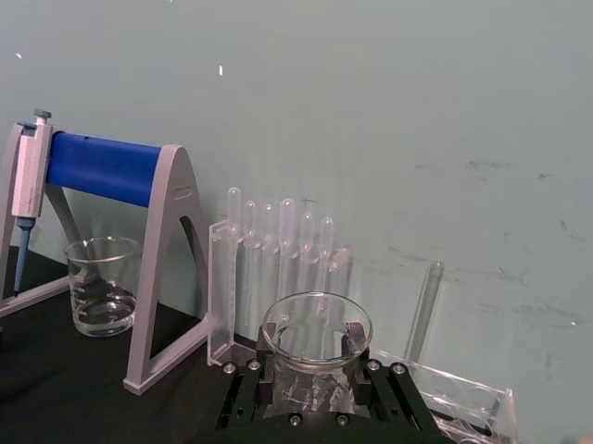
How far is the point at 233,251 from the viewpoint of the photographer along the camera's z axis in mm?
436

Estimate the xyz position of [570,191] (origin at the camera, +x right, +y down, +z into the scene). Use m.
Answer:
(0.237, -0.026, 0.310)

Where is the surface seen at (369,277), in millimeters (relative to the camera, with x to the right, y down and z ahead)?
(86, 64, 416)

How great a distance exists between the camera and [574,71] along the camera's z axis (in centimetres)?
28.9

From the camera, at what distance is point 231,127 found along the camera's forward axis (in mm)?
453

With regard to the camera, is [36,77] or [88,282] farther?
[36,77]

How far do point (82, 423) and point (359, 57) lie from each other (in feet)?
1.509

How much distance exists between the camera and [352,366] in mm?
141

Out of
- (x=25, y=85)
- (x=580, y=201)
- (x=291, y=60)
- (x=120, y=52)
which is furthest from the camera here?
(x=25, y=85)

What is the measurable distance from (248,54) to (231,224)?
0.646 feet

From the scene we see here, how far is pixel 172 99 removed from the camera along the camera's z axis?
1.589 feet

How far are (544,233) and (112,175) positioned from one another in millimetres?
453

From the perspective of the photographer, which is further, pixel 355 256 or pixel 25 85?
pixel 25 85

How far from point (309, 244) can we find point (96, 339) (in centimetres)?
33.1

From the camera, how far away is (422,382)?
1.332ft

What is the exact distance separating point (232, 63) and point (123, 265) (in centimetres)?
29.4

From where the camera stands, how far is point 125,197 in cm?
41.5

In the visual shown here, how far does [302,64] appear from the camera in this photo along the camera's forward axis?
0.391m

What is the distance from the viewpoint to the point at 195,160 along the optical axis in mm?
493

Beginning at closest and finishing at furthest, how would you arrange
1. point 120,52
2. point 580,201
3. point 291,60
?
point 580,201, point 291,60, point 120,52

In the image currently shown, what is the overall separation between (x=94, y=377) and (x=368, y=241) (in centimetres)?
35.4

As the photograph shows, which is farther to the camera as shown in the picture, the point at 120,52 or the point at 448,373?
the point at 120,52

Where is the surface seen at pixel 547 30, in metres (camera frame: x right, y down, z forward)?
(0.203, -0.155, 0.291)
